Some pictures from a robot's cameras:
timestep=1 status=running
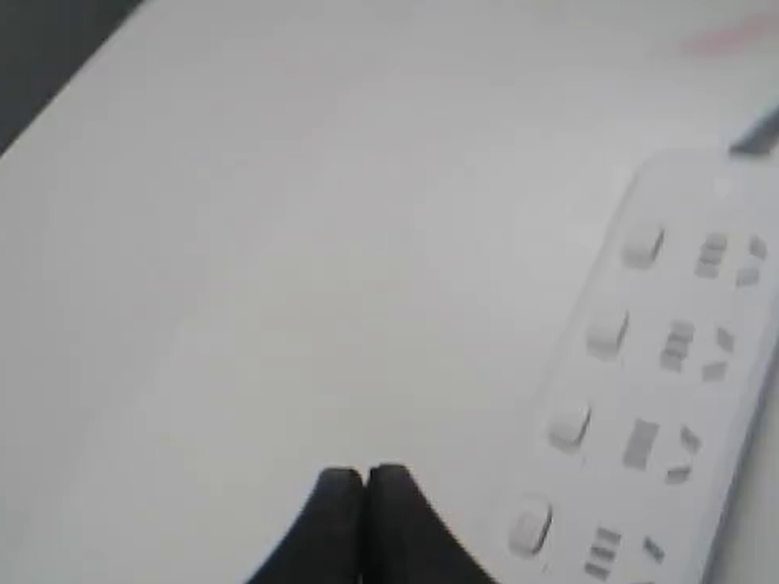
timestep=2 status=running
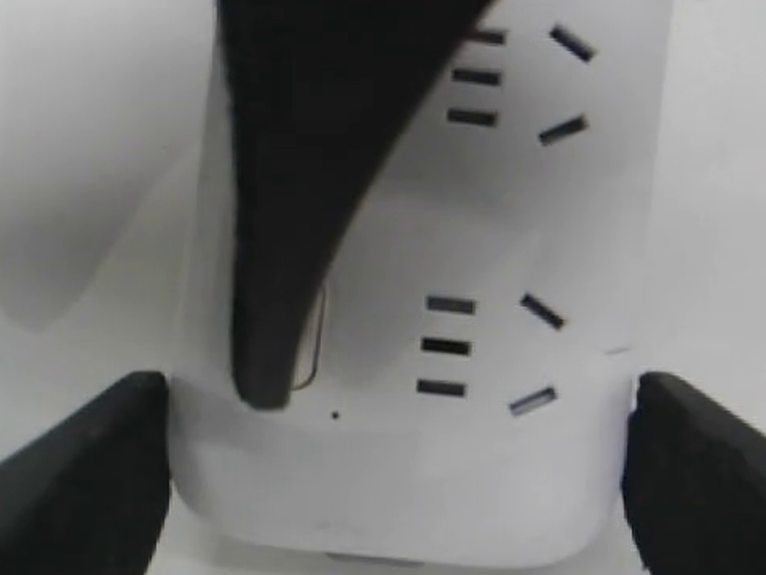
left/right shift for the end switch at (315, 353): 14mm to the left.
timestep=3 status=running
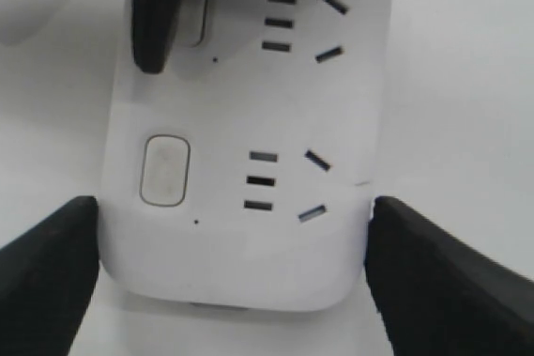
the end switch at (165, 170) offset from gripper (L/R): 18mm to the left.
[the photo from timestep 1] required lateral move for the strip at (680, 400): Right.
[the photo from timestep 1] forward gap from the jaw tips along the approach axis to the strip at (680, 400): 156mm.
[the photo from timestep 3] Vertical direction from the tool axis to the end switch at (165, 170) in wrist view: Up.
